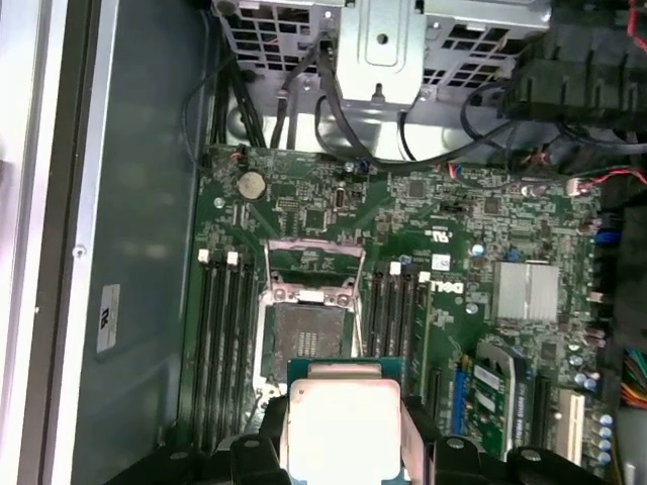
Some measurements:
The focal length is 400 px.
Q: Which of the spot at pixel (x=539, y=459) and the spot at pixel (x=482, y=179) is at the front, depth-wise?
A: spot at pixel (x=539, y=459)
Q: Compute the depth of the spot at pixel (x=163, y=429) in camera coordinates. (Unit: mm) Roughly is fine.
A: 282
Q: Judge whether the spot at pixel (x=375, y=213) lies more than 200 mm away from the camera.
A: Yep
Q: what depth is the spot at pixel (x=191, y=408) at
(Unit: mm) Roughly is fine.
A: 292
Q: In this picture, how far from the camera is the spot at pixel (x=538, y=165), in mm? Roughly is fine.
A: 299
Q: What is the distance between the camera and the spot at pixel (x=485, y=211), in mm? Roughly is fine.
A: 302
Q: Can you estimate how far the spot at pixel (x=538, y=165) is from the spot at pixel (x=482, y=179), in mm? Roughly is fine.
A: 42
